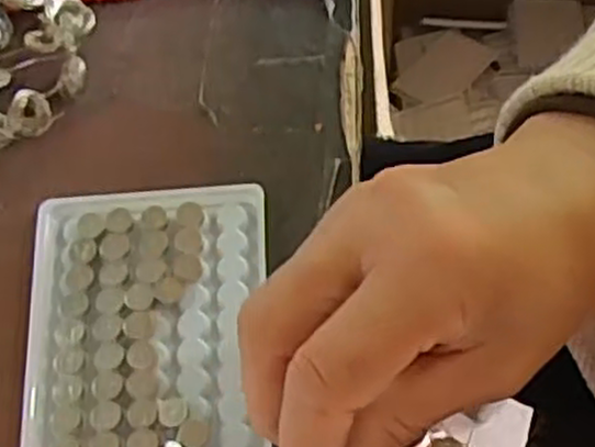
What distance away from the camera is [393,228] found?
200mm

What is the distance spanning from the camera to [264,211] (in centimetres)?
35.3

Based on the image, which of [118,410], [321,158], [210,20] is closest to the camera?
[118,410]

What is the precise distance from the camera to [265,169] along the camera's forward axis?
36.2cm

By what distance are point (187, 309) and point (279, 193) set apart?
6.3cm

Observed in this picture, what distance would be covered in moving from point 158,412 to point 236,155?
4.59 inches

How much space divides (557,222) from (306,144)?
168 millimetres

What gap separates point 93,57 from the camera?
1.324ft

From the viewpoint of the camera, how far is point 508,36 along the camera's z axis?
3.649 feet

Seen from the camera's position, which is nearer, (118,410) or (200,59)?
(118,410)

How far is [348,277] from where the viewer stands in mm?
208

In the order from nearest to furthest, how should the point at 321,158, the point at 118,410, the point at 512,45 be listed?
the point at 118,410 < the point at 321,158 < the point at 512,45

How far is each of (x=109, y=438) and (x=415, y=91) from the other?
32.53 inches

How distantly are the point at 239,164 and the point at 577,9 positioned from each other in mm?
910

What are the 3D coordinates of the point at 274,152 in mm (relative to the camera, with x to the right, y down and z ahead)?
(-9, -31, 367)

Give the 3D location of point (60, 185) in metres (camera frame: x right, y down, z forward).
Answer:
(-0.100, -0.016, 0.364)

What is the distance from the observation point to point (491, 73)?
108.2cm

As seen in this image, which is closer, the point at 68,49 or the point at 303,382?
the point at 303,382

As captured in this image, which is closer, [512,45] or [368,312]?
[368,312]

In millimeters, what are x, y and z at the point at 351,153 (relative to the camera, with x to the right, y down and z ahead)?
(24, -31, 365)

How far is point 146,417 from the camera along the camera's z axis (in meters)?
0.31

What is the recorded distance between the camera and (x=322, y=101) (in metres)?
0.38

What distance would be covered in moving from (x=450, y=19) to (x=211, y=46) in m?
0.79
